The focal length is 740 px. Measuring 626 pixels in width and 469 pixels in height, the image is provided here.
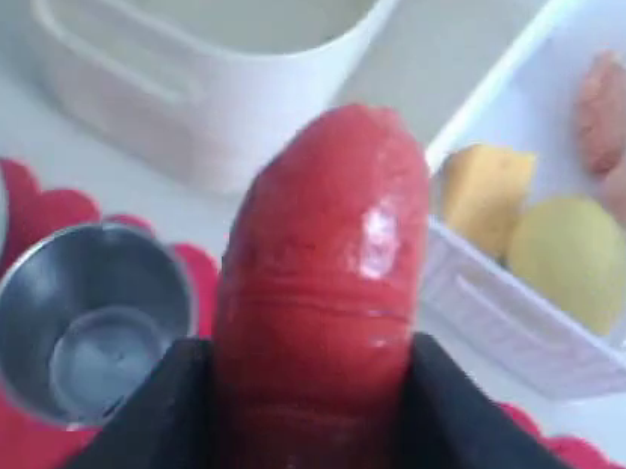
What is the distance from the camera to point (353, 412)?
9.6 cm

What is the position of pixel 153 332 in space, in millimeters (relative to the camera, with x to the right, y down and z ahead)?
(-78, 48, 366)

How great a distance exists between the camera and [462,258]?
12.72 inches

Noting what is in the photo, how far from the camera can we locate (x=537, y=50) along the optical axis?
0.464 meters

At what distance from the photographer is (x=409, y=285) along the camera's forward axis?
0.103 meters

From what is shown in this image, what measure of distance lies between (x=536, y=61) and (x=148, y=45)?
27.3 centimetres

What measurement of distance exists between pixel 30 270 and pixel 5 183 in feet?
0.346

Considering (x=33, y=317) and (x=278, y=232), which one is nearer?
(x=278, y=232)

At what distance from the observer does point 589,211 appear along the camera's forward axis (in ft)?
1.199

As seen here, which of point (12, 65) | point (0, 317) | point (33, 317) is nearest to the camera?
point (0, 317)

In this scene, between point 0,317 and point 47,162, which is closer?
point 0,317

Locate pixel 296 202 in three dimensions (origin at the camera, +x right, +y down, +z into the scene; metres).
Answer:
(-0.002, -0.004, 0.099)

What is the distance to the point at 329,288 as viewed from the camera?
3.78 inches

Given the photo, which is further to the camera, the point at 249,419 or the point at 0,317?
the point at 0,317

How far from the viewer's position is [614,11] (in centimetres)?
43.4

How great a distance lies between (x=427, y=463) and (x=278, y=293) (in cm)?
2.7

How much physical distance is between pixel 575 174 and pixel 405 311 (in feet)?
1.201

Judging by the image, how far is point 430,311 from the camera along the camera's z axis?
39.6cm

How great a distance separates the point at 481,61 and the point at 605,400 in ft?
0.684

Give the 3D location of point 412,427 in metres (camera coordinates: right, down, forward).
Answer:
(0.012, 0.024, 0.096)

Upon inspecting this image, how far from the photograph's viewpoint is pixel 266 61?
0.885 ft

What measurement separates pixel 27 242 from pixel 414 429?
1.045 feet

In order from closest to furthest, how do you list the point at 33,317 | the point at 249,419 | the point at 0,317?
the point at 249,419 → the point at 0,317 → the point at 33,317
